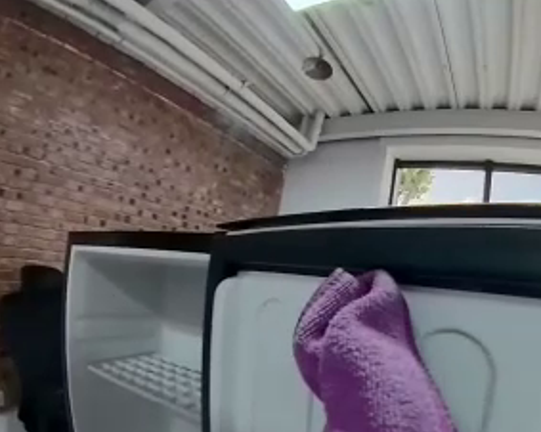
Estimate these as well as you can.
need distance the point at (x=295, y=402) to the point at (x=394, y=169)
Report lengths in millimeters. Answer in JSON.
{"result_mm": 2762}
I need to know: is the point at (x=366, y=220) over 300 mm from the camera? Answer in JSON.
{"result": false}
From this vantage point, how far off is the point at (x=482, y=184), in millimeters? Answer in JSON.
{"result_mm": 2075}
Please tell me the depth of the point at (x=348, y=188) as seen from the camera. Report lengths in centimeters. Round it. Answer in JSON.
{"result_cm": 263}
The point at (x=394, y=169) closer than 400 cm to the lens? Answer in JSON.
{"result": true}
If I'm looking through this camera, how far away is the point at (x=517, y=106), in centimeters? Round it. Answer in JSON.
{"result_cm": 171}
